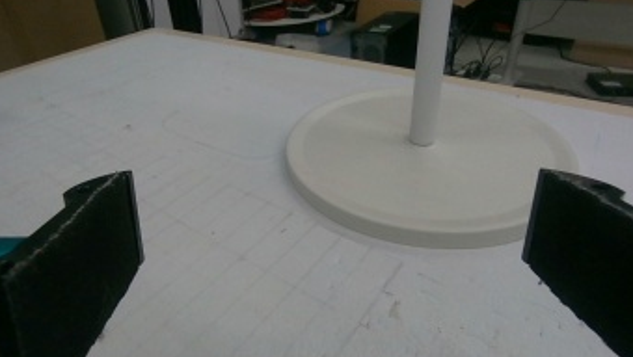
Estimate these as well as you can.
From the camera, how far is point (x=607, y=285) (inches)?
The estimated depth of point (x=607, y=285) from the camera is 2.9 in.
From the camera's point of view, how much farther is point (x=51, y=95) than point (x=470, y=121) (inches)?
The range offset of point (x=51, y=95) beyond point (x=470, y=121) is 4.7 in.
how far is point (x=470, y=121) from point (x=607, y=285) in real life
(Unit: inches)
Taking depth into account, point (x=607, y=285) and point (x=470, y=121) are 11.2 in apart.
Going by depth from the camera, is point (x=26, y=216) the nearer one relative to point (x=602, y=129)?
Yes.
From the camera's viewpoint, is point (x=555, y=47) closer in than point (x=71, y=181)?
No.
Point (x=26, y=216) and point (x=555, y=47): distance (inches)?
Point (x=555, y=47) lies at a distance from point (x=26, y=216) of about 111.3 in.
